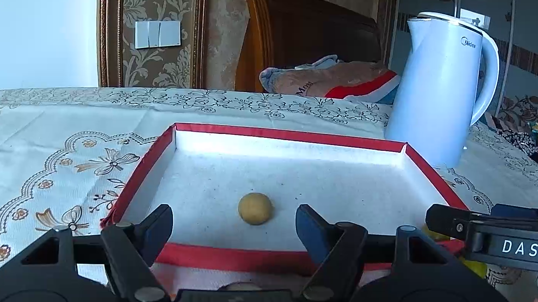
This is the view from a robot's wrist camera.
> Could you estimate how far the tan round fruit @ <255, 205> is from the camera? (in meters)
~0.236 m.
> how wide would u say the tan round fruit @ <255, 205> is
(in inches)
~1.1 in.
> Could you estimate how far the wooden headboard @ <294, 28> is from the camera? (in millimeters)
~1342 mm.
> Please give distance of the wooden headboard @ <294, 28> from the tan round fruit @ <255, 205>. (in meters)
~1.296 m.
